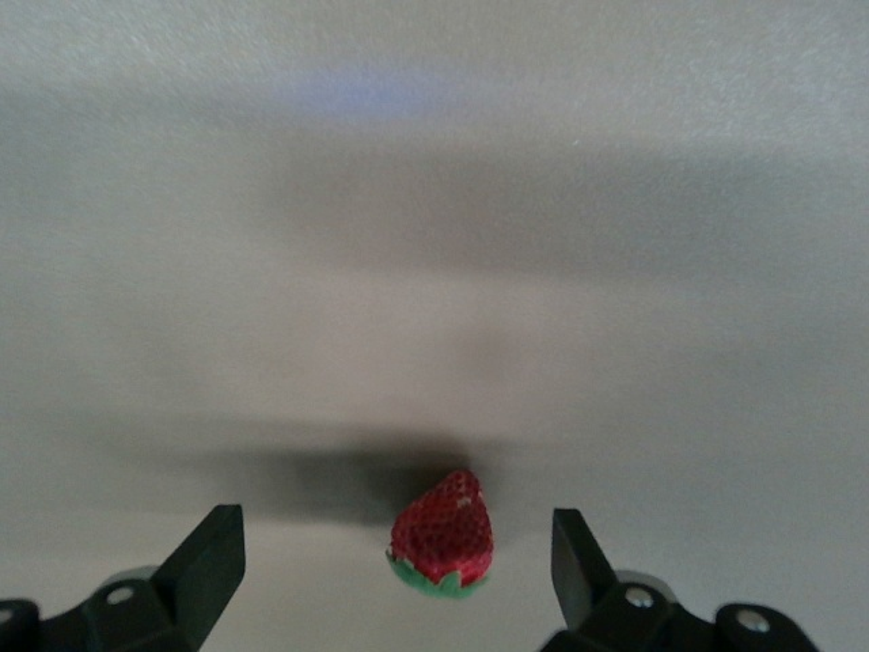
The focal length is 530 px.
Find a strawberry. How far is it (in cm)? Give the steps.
Position in the image: (441, 546)
Endpoints: (402, 578), (487, 512)
Size in pixels = sqrt((487 - 402)^2 + (578 - 512)^2) = 108 px
Actual size ≈ 3.2 cm
Depth = focal length * actual size / size in pixels = 530 * 3.2 / 108 = 15.7 cm
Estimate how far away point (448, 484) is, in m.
0.163
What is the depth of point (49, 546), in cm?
17.7
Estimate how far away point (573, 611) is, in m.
0.124
